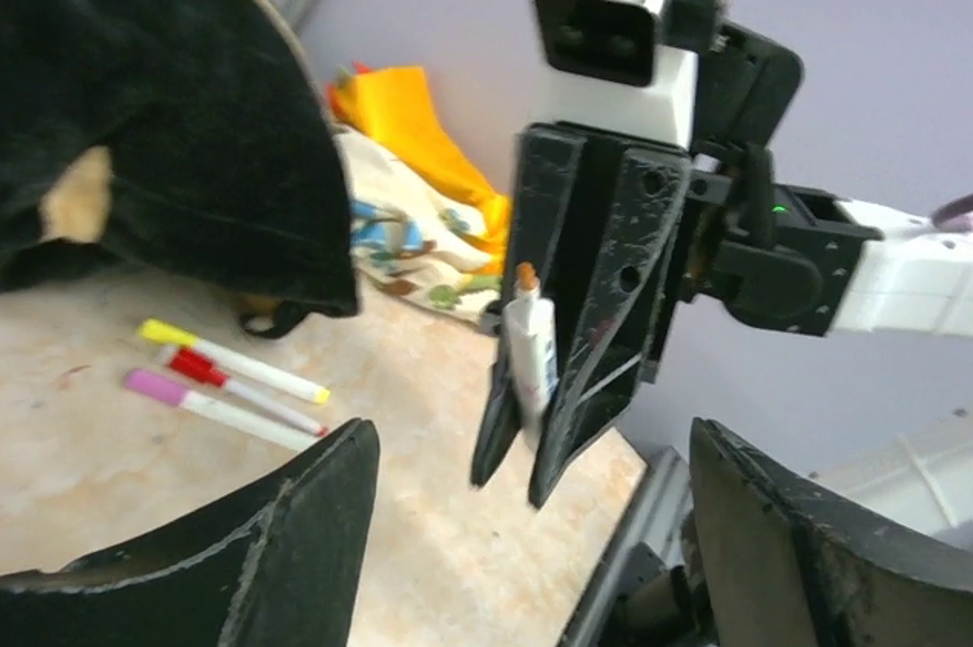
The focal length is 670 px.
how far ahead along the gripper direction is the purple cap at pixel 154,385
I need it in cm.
About 14.2 centimetres.

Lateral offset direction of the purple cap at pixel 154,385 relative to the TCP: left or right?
Confirmed: left.

